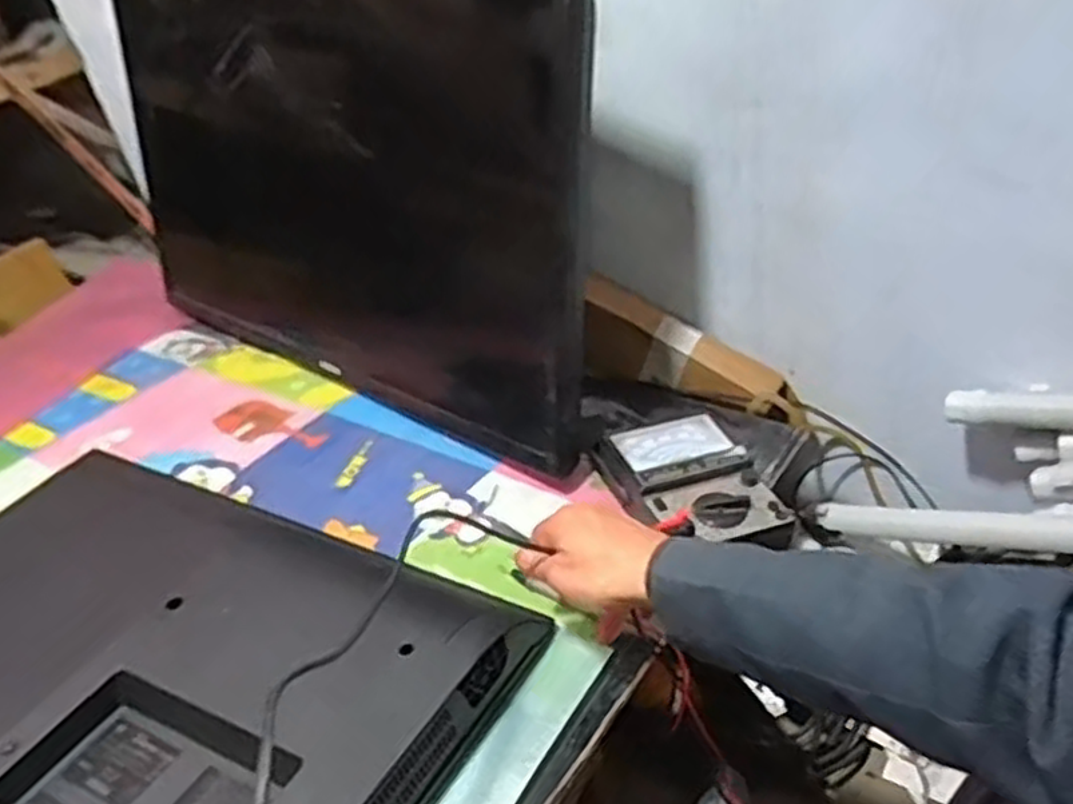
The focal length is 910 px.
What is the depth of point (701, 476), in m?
0.77
